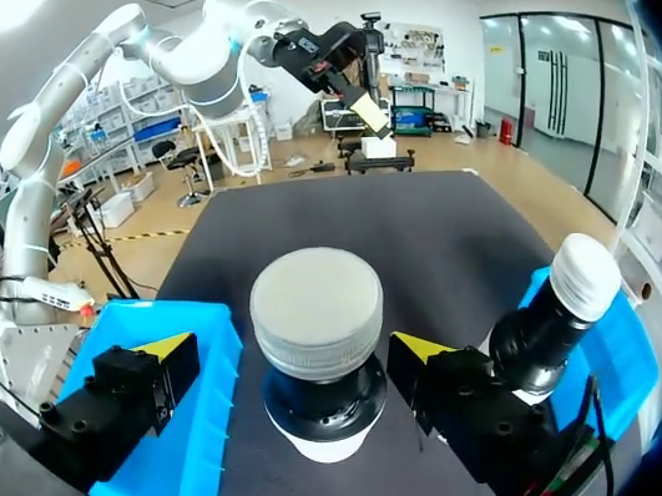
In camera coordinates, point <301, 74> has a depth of 28 centimetres.
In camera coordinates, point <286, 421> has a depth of 10 centimetres.
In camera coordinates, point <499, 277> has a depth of 33 centimetres.
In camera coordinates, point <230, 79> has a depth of 34 centimetres.
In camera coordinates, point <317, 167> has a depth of 271 centimetres.
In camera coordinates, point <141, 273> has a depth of 152 centimetres.
